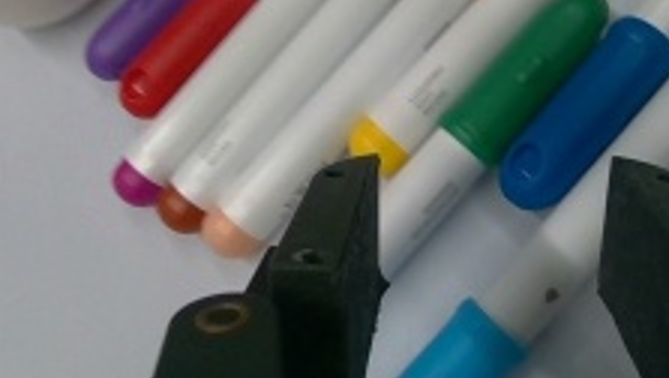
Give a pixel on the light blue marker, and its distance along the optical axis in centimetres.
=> (571, 250), 13 cm
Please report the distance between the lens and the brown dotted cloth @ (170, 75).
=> Not in view
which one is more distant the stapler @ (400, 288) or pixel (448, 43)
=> Not in frame
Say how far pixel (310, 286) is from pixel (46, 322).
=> 14 cm
